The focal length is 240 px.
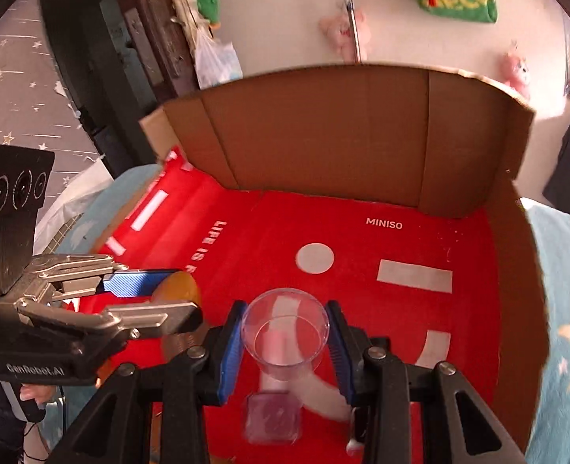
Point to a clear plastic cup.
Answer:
(285,333)

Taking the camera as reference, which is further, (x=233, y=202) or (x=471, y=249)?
(x=233, y=202)

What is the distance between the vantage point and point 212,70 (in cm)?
61.5

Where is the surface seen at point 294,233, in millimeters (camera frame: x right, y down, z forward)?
(9, 2, 228)

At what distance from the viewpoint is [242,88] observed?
189 millimetres

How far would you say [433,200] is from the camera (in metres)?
0.19

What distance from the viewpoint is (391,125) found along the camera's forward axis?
16.4 centimetres

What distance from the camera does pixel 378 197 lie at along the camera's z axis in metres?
0.22

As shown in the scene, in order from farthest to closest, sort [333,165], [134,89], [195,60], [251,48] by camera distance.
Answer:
[134,89]
[251,48]
[195,60]
[333,165]

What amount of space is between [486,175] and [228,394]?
0.23m

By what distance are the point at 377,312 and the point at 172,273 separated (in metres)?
0.15

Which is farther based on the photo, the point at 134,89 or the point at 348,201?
the point at 134,89

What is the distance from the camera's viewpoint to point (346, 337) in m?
0.09

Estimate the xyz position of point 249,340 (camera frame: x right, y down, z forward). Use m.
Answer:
(-0.015, 0.045, 0.094)

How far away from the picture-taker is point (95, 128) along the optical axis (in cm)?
159.4

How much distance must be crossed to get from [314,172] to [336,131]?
5.4 centimetres

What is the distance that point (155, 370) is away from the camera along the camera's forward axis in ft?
0.22

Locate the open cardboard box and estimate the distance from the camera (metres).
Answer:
(324, 129), 0.194 metres

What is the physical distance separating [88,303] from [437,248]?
1.121 feet
